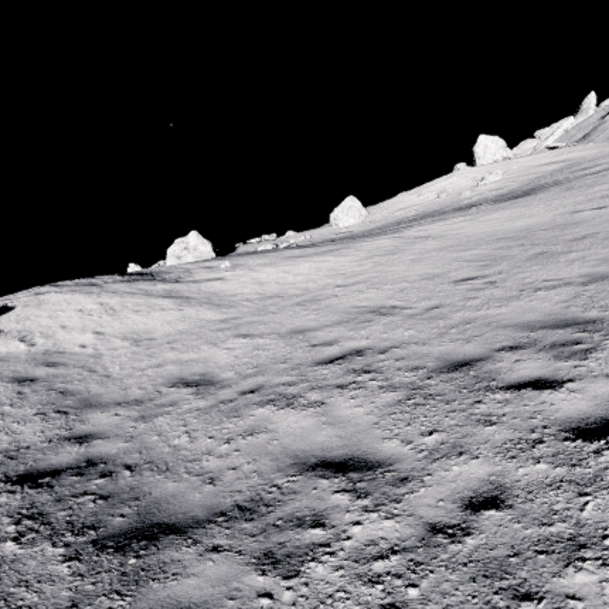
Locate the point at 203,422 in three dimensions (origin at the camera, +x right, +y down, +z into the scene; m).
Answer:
(-1.36, 1.56, 6.43)

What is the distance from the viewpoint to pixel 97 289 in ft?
54.0

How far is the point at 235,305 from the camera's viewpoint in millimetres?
13479

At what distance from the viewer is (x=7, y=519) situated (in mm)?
4752

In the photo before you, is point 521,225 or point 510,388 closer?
point 510,388

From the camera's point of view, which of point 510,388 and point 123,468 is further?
point 123,468

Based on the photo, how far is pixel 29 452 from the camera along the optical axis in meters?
6.40

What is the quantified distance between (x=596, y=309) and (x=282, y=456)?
17.0 ft

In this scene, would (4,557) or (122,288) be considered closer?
(4,557)

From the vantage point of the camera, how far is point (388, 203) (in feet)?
134

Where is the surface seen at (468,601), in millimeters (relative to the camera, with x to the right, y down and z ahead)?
(974, 1731, 2871)

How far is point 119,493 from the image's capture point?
4943mm

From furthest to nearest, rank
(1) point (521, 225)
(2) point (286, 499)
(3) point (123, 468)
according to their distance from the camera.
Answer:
(1) point (521, 225) → (3) point (123, 468) → (2) point (286, 499)

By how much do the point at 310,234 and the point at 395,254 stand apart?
2344 cm

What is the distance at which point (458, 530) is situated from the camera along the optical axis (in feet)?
11.2

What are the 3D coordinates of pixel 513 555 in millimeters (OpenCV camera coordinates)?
(1350, 1593, 3079)

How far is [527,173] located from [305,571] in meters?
36.3

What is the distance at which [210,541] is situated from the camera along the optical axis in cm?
394

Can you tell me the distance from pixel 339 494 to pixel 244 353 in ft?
17.0

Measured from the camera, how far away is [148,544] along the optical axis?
4022 millimetres

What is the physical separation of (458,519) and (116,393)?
651cm

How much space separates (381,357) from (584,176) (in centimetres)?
2466

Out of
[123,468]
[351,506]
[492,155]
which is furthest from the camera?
[492,155]
